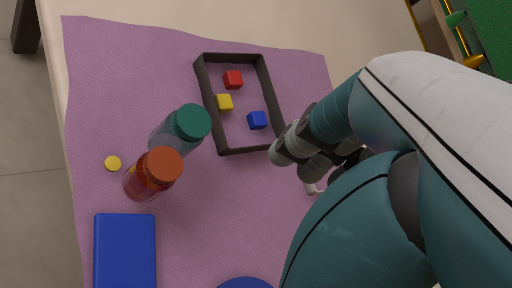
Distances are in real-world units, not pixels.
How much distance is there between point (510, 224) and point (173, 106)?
0.789 meters

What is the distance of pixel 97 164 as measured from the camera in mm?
709

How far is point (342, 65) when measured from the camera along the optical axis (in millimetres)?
1137

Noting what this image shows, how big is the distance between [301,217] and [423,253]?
2.690 ft

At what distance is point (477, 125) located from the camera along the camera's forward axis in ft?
0.244

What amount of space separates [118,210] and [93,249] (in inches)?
2.85

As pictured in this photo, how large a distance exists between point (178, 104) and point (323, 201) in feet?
2.473

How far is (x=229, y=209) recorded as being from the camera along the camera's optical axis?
81.0 centimetres

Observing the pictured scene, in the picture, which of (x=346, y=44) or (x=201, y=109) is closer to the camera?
(x=201, y=109)

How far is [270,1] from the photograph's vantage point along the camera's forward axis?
1.074 m

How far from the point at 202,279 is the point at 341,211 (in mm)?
686

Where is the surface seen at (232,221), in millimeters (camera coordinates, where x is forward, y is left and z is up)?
(805, 43, -140)

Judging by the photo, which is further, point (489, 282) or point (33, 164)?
point (33, 164)

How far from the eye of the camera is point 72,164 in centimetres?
68.8

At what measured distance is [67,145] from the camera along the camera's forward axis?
694mm

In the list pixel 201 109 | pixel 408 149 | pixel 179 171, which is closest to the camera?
pixel 408 149

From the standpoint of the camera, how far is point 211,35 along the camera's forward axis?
935 millimetres

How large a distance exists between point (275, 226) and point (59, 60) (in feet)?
1.584

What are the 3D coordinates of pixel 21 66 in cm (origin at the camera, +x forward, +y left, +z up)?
(142.4, 75.1, 24.8)

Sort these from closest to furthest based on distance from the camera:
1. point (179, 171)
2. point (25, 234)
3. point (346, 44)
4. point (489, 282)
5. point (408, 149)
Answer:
point (489, 282) → point (408, 149) → point (179, 171) → point (346, 44) → point (25, 234)

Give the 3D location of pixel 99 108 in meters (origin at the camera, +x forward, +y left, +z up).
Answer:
(0.744, 0.262, 0.059)

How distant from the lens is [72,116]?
0.714 meters

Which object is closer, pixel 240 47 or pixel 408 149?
pixel 408 149
